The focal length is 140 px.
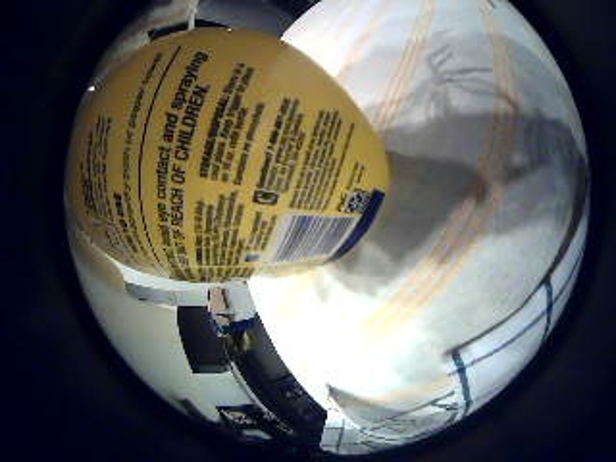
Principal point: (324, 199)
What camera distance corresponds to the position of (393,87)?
7.9 cm

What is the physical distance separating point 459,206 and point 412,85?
77mm

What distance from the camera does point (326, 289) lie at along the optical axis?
90 millimetres

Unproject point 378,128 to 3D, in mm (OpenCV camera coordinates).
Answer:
(29, -41, 84)

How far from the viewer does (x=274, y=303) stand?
13.6 cm

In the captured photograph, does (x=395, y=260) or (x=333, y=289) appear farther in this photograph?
(x=333, y=289)

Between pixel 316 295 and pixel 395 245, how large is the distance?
0.073m

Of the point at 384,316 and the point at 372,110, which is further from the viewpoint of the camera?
the point at 372,110

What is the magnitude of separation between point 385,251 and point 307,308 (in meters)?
0.089

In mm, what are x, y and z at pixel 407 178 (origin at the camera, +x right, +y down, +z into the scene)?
(38, -8, 68)

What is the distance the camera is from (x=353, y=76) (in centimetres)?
10.7

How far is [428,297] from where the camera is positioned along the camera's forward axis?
0.049 metres

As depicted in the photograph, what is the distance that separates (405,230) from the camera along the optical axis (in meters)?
0.064

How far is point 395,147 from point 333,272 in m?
0.087

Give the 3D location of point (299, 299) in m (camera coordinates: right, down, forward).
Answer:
(-0.029, 0.094, 0.108)

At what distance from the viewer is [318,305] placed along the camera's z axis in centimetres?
9.2

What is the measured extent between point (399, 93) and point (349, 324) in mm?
153

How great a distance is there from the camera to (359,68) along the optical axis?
104mm

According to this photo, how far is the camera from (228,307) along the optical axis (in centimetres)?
150.4

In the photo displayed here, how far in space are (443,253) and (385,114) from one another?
0.274 feet
